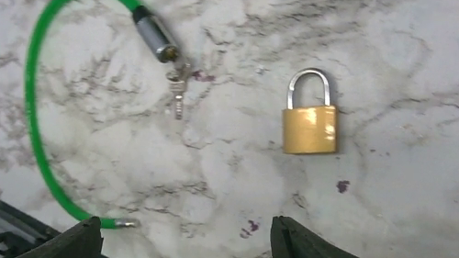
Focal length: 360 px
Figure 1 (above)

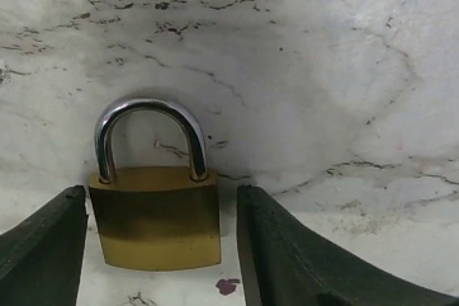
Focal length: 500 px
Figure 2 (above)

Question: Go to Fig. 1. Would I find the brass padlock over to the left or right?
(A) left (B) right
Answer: (B) right

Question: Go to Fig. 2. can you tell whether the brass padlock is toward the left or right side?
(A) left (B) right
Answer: (A) left

